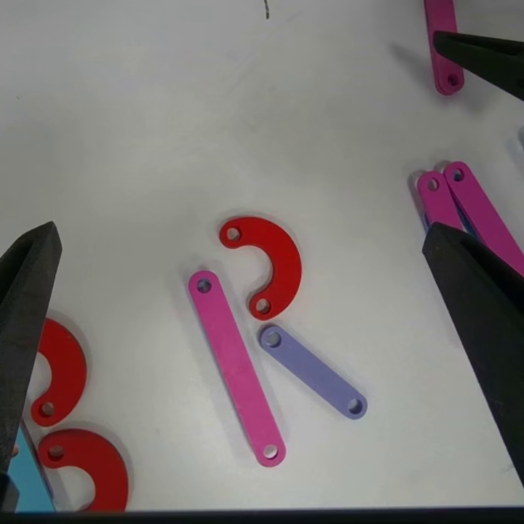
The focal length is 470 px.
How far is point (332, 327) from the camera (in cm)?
31.7
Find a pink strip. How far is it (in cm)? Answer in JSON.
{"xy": [228, 348], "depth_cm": 29.6}
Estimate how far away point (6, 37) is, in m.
0.30
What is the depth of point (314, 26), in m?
0.33
